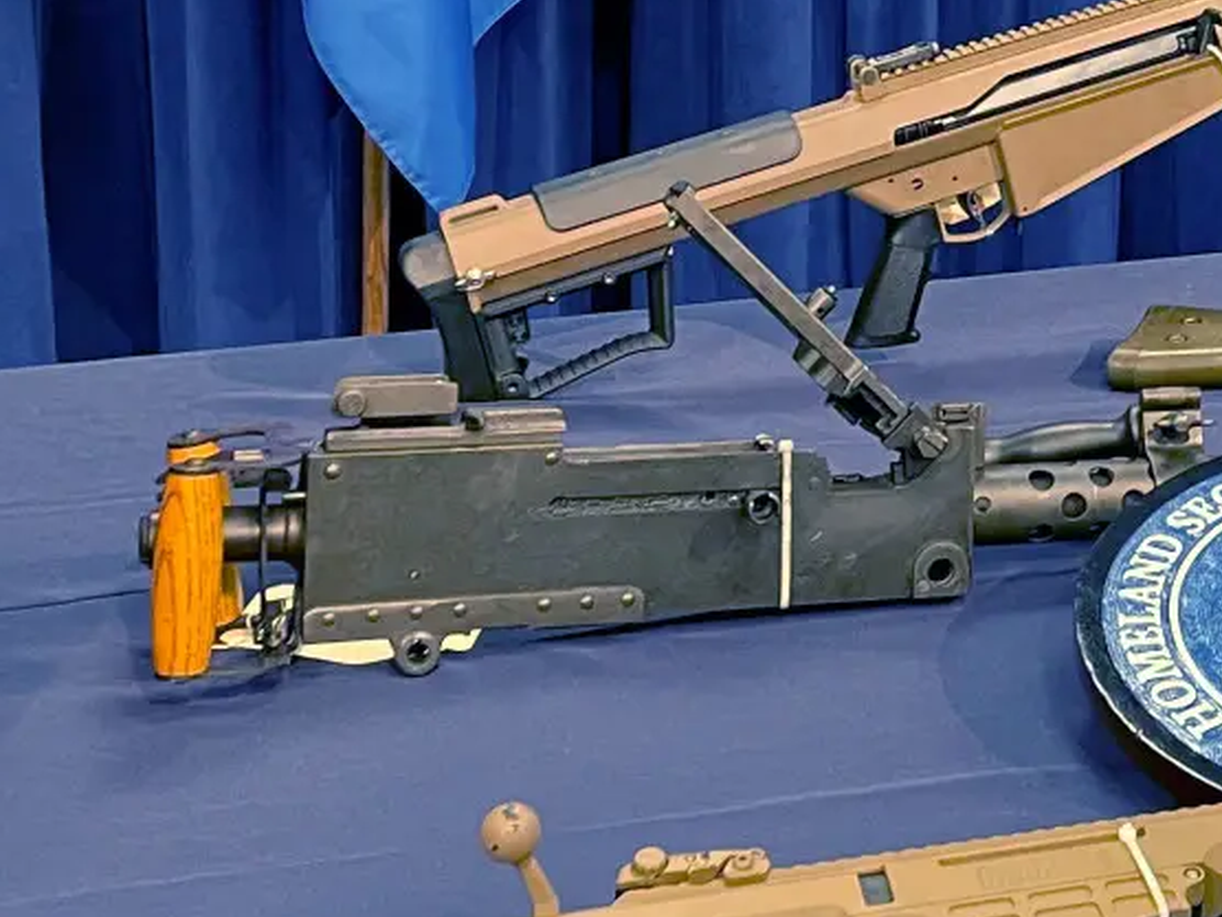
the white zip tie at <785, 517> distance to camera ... 2835 millimetres
